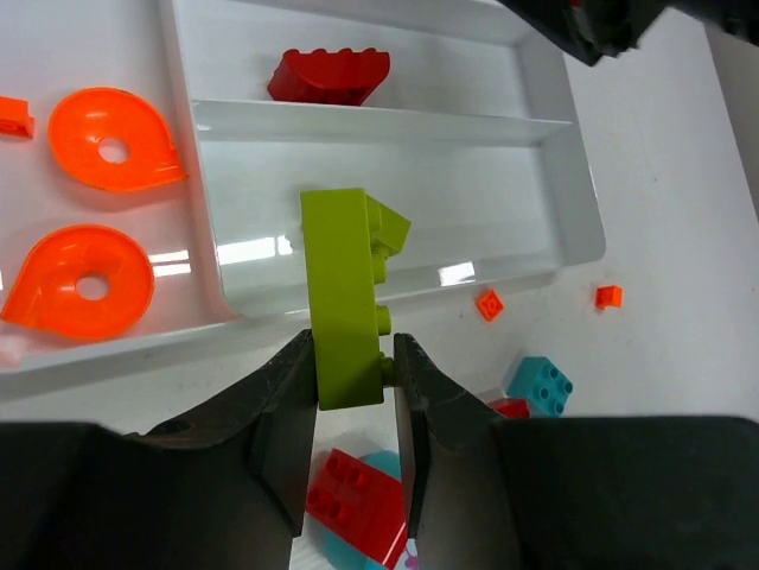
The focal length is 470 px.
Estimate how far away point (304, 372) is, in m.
0.111
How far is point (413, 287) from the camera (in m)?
0.284
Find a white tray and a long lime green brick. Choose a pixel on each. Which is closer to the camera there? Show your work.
White tray: at (465, 141), depth ≈ 31.8 cm
Long lime green brick: at (351, 232), depth ≈ 13.5 cm
Compare the depths: 13.5 < 31.8
Closer: long lime green brick
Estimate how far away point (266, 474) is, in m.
0.071
